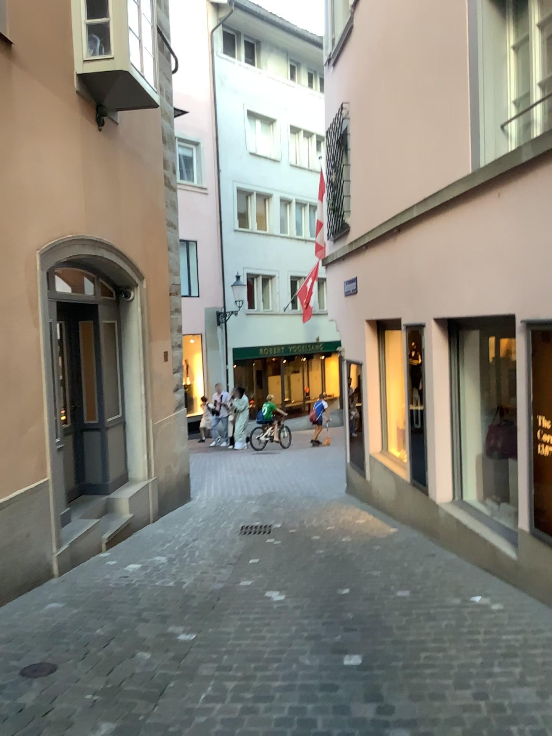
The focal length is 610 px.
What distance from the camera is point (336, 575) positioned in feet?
15.5

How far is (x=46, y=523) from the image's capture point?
15.5 ft

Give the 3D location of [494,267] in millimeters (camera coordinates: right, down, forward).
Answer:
(1573, -663, 4391)

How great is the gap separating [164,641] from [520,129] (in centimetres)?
407

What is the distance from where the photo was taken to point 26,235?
4.73 meters

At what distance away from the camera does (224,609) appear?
4090 millimetres

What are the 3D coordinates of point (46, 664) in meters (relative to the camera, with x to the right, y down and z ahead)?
(-1.22, 1.62, 3.26)

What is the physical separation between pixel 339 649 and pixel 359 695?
528mm

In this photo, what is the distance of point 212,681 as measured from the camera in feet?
9.94

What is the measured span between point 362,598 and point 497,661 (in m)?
1.21

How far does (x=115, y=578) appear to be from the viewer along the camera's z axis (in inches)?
190

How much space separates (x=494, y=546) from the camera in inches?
188

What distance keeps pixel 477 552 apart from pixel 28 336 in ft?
12.7

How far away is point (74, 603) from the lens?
4.25m

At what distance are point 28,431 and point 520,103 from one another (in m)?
4.29

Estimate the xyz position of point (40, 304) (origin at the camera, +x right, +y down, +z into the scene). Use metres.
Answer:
(-1.82, -0.43, 4.76)

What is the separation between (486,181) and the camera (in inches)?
171
